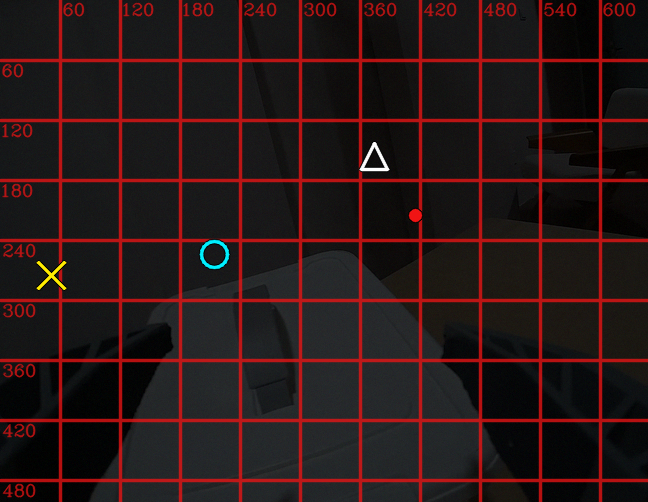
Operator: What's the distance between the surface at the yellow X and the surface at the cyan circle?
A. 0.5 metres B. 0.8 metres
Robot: A. 0.5 metres
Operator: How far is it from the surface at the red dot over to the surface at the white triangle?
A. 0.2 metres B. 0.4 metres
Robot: B. 0.4 metres
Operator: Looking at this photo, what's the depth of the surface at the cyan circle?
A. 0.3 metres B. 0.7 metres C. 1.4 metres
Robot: C. 1.4 metres
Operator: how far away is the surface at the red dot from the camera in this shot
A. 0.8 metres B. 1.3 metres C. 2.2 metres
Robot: C. 2.2 metres
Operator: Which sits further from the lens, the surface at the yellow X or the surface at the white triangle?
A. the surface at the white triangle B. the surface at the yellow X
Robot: A. the surface at the white triangle
